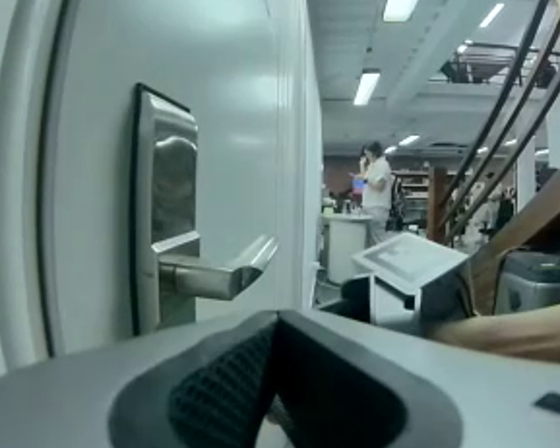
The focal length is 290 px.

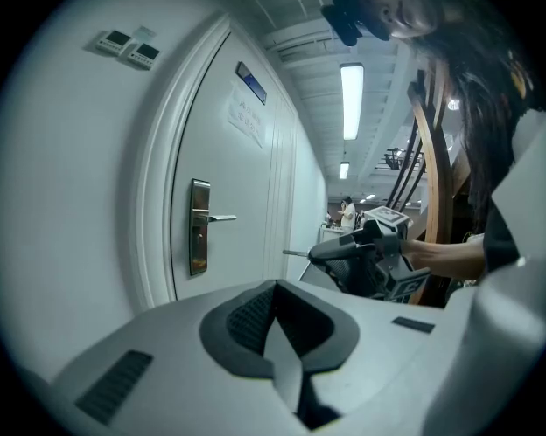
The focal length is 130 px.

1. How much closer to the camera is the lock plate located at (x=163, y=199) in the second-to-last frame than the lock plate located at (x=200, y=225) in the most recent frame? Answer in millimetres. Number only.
230
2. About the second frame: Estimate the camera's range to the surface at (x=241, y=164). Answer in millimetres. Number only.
580
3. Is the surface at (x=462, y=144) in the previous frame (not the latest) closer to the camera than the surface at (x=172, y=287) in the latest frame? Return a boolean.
false
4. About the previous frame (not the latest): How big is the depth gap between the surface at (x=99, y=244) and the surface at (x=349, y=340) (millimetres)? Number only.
52
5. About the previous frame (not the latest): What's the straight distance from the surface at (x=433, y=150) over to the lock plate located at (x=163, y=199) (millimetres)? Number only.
5000
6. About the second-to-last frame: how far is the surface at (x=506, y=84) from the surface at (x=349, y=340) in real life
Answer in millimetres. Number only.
2045
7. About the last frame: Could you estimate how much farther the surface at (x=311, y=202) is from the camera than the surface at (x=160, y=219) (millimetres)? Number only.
1734
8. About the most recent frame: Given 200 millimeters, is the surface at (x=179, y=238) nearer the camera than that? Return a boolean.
false
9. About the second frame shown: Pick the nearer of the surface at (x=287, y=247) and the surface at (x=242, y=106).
surface at (x=242, y=106)
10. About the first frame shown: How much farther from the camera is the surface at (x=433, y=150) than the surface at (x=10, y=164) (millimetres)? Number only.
4240
